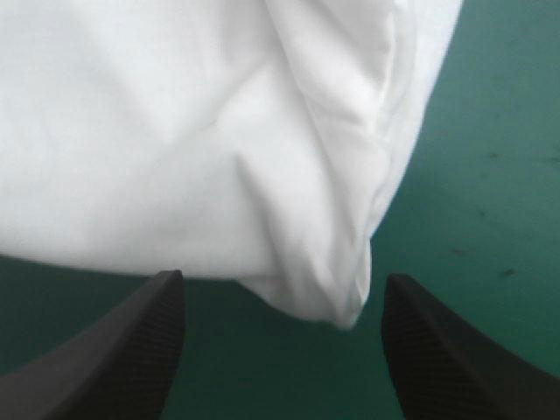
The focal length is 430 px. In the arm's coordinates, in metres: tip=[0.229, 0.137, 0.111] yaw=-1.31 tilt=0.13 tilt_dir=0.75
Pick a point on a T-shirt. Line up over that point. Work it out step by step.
T-shirt: at (341, 297)
Where the gripper would land: (287, 270)
Offset right in the image ≈ 0.019 m
Offset up in the image ≈ -0.008 m
Image right, in the arm's axes = (cos(yaw), sin(yaw)) = (cos(-1.31), sin(-1.31)) = (0.258, -0.966)
Image up, in the arm's axes = (-sin(yaw), cos(yaw)) = (0.966, 0.258)
Move = offset right × image right + offset up × image up = 0.019 × (0.258, -0.966) + (-0.008) × (0.966, 0.258) = (-0.003, -0.020) m
Target = tip + move = (0.229, 0.137) + (-0.003, -0.020) = (0.226, 0.117) m
Distance to move = √((-0.003)² + (-0.020)²) = 0.02022 m
Lined up already (within 0.02 m)? 0.02022 ≥ 0.02, so no
